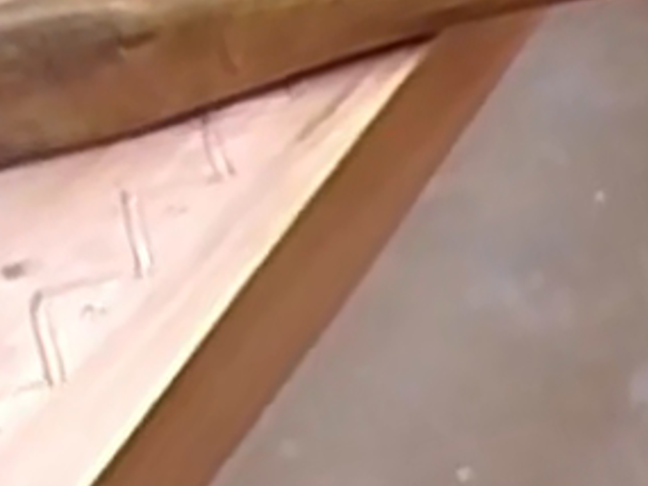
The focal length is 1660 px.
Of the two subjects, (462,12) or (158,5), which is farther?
(462,12)

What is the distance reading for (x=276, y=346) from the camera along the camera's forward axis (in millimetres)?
459

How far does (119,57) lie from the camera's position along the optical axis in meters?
0.462

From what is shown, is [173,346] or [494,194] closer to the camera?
[173,346]

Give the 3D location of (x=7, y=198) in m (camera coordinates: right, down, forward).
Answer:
(-0.086, -0.012, 0.456)

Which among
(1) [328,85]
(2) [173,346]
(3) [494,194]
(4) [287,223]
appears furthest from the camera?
(3) [494,194]

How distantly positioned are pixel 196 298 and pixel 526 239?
1.117m

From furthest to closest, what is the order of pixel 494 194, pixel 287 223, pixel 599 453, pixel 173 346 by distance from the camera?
pixel 494 194 > pixel 599 453 > pixel 287 223 > pixel 173 346

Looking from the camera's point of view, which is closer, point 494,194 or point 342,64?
point 342,64

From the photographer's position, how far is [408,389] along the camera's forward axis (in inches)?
50.40

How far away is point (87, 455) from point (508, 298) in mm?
1009

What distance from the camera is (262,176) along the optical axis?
46.4 centimetres

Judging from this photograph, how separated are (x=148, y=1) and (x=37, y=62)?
0.039 metres

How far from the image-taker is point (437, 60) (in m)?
0.528

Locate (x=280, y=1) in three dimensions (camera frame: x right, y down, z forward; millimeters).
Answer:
(-13, -71, 485)

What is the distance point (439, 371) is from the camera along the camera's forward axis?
1297 millimetres

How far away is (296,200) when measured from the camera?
45.8cm

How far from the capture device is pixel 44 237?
17.40 inches

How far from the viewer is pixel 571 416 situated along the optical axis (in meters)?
1.256

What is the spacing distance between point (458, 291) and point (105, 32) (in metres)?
0.909

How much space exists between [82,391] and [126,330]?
2.3 centimetres

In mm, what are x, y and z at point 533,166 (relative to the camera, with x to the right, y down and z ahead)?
(199, -72, 1573)

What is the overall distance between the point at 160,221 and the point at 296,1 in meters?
0.083
